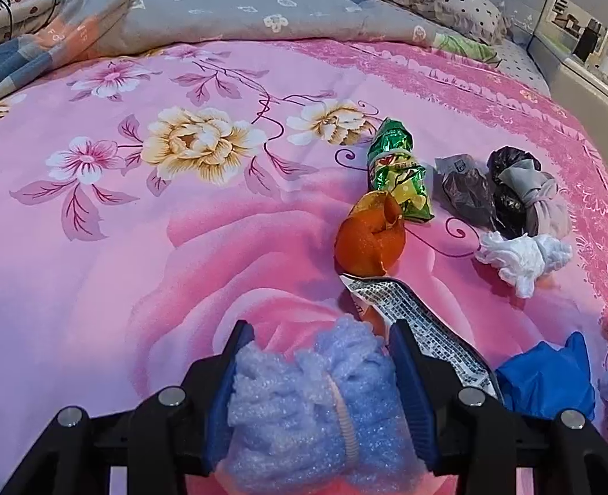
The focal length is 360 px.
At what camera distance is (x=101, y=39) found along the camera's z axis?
36.0cm

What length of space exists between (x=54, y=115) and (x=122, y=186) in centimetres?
14.1

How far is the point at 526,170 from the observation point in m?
0.291

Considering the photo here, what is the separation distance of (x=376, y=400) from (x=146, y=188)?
0.208 meters

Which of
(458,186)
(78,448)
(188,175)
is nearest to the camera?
(78,448)

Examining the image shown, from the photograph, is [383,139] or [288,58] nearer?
[383,139]

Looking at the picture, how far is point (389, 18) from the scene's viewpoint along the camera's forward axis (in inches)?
24.90

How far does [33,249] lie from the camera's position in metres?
0.171

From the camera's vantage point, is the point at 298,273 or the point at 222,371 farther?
the point at 298,273

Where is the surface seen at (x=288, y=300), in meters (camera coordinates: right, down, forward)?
(-0.008, 0.030, 0.197)

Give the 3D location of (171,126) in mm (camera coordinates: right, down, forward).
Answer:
(-120, -107, 293)

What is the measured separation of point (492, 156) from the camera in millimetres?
325

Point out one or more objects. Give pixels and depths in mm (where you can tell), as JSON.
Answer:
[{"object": "pink bedspread", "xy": [89, 267], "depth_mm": 178}, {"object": "silver wrapper", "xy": [414, 325]}]

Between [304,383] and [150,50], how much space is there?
1.645ft

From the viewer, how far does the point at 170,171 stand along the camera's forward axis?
9.98 inches

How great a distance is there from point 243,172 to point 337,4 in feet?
1.919

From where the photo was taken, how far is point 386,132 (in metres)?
0.288

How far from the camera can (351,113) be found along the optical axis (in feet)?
1.229
